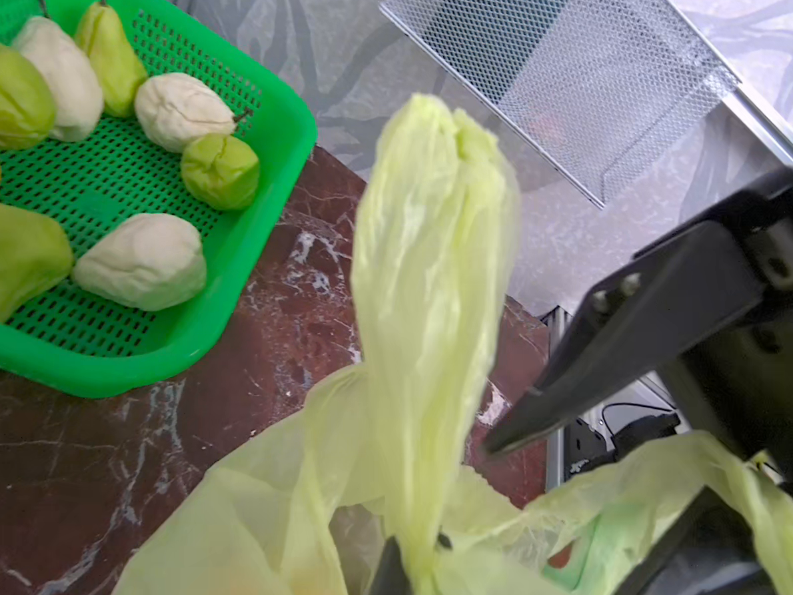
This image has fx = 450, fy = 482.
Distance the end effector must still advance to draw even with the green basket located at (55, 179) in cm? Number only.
32.4
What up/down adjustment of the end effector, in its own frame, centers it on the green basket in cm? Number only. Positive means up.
+0.4
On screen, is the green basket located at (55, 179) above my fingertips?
yes
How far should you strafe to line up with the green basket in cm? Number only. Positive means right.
-31.0
